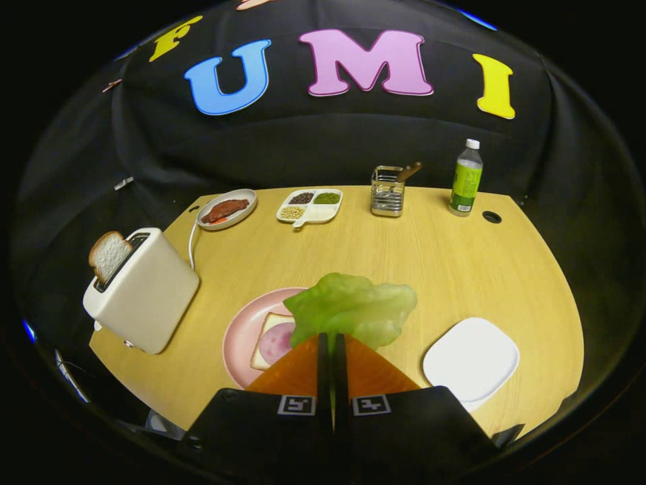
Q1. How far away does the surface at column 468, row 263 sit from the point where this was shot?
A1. About 35.9 centimetres from the camera.

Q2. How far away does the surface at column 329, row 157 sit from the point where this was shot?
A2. About 65.2 centimetres from the camera.

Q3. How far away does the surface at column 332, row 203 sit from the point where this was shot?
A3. About 56.0 centimetres from the camera.

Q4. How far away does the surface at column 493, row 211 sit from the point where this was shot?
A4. About 48.3 centimetres from the camera.

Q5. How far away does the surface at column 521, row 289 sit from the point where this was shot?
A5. About 28.2 centimetres from the camera.

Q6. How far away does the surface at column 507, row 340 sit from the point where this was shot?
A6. About 21.3 centimetres from the camera.

